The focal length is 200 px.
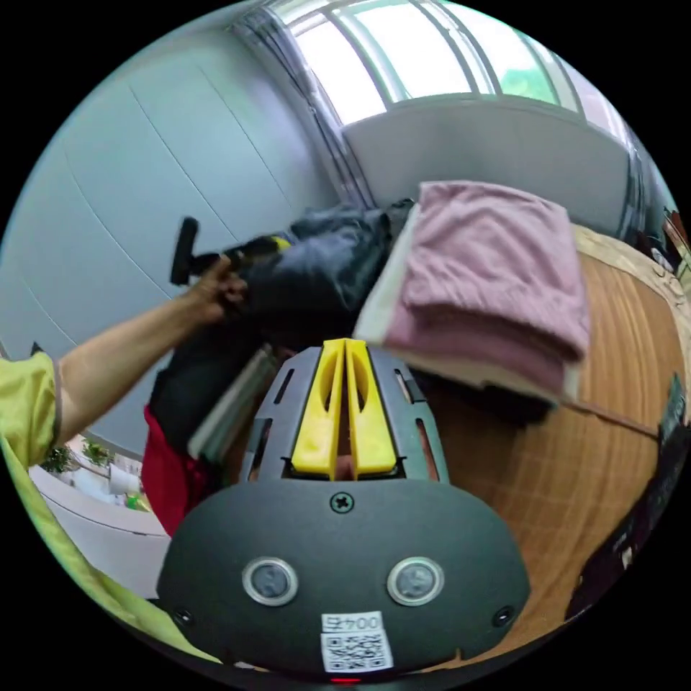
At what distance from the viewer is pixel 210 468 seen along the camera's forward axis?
1.426 feet

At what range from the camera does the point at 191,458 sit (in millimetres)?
408

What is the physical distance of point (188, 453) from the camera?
1.345ft
